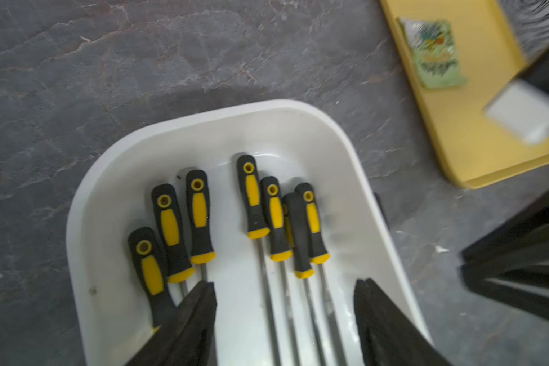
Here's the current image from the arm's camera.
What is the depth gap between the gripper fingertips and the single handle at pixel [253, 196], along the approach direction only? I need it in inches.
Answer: Approx. 3.6 inches.
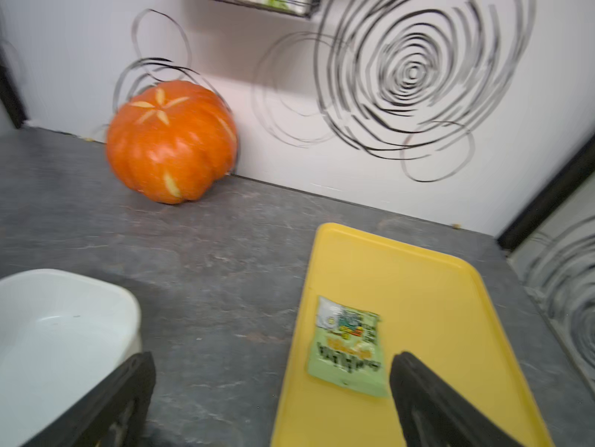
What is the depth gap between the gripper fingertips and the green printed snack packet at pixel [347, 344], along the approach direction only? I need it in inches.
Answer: Approx. 5.9 inches.
